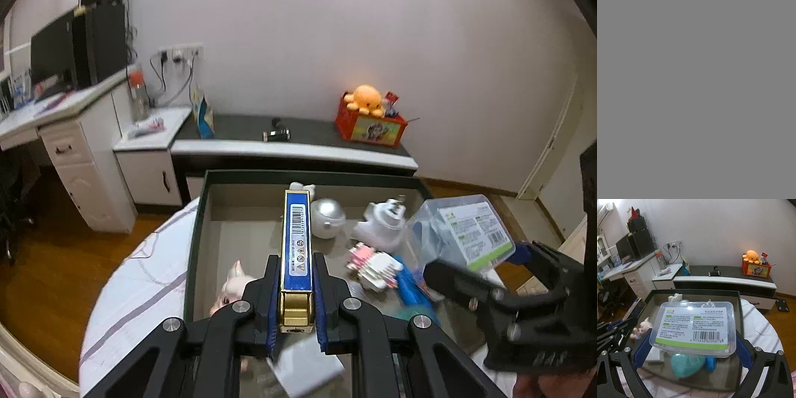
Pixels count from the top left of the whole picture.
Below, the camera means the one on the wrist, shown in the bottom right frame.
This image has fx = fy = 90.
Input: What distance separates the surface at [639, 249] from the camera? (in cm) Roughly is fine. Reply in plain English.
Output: The distance from the camera to the surface at [639, 249] is 87 cm.
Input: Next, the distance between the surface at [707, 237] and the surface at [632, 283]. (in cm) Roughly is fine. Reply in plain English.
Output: The distance of the surface at [707, 237] from the surface at [632, 283] is about 107 cm.
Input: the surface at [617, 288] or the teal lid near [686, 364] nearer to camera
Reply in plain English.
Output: Of the surface at [617, 288] and the teal lid near [686, 364], the shallower in depth is the teal lid near [686, 364].
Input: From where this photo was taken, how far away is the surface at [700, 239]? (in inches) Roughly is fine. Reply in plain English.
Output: The distance between the lens and the surface at [700, 239] is 38 in.
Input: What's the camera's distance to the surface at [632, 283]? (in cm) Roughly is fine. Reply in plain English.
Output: The camera sees the surface at [632, 283] at a depth of 98 cm.
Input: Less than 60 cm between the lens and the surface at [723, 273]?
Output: nope
